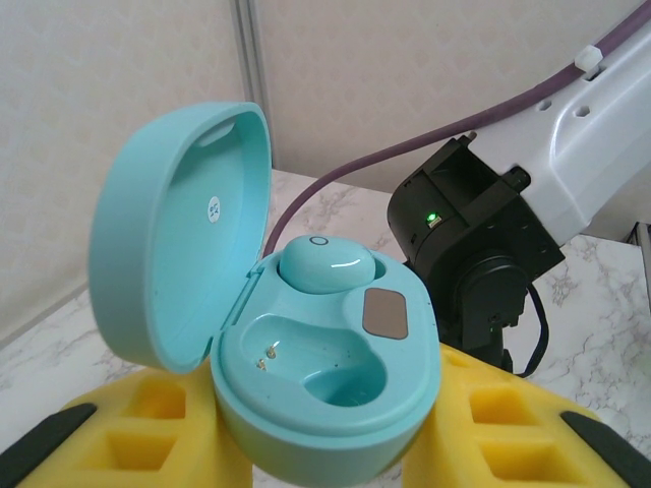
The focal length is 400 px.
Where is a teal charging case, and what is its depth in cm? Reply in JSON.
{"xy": [327, 376], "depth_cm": 6.8}
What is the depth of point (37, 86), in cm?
48.3
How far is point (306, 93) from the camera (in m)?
0.80
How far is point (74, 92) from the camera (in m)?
0.52
